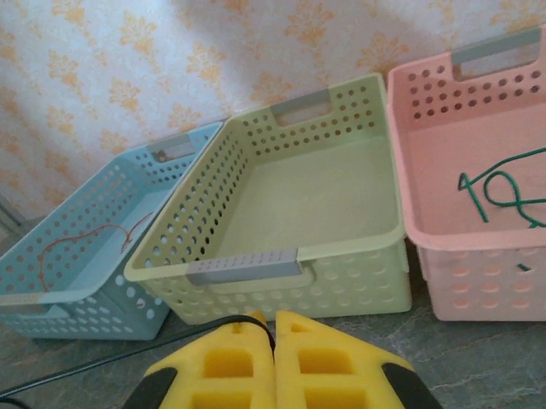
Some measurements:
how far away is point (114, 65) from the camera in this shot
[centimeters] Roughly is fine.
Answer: 46 cm
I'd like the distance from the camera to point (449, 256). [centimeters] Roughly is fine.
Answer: 17 cm
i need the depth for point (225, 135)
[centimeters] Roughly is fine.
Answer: 44 cm
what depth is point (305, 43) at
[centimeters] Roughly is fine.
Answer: 40 cm
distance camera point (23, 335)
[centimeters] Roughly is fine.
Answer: 36 cm
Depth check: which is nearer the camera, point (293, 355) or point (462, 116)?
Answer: point (293, 355)
